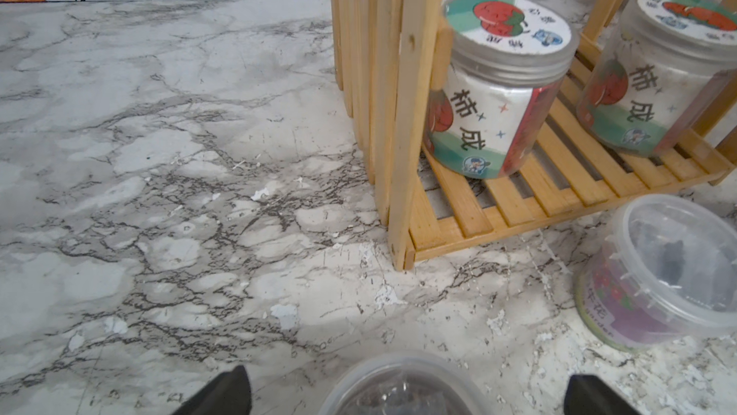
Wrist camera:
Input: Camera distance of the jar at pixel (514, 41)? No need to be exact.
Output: I'd say 19 cm.
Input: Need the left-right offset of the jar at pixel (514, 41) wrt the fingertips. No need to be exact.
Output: Maybe 6 cm to the right.
